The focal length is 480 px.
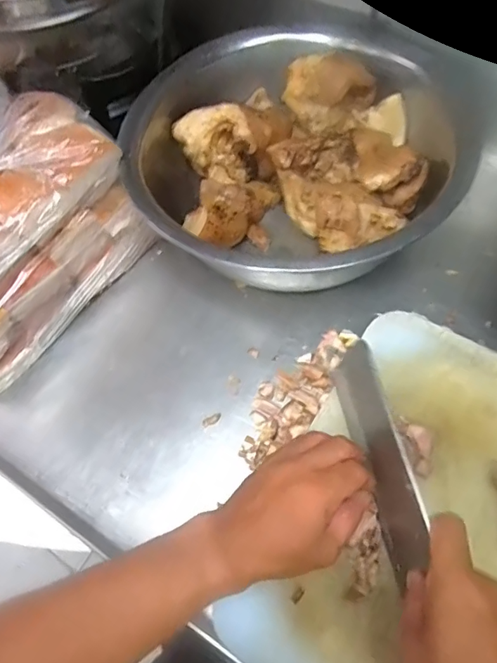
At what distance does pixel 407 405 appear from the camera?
1.500 feet

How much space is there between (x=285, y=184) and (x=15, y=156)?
0.30m

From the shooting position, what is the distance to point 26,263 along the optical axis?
0.47 m

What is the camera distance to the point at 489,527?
15.77 inches

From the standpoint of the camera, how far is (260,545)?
13.65 inches

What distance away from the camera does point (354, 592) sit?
37.6cm

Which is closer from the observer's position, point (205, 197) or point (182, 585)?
point (182, 585)

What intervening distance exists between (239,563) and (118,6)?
0.65 m

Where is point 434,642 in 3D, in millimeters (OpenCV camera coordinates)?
(102, 171, 265)

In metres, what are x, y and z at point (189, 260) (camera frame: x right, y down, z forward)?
(-0.074, -0.088, 0.601)

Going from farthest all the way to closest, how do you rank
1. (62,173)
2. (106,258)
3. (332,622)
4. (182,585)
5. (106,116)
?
1. (106,116)
2. (106,258)
3. (62,173)
4. (332,622)
5. (182,585)

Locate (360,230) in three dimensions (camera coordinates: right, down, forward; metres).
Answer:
(0.129, -0.116, 0.554)

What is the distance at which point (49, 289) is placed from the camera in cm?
51.6

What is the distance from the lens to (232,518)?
355mm

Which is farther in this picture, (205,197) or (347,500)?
(205,197)

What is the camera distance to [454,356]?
1.559ft

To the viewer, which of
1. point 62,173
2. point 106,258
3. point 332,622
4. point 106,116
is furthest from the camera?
point 106,116

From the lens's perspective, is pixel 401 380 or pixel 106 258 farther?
pixel 106 258

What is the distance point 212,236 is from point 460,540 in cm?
40.2

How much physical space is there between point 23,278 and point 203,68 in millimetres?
351

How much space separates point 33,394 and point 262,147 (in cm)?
40.1

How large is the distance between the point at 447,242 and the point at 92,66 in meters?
0.54

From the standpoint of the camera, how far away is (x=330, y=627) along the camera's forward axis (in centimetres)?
37.2
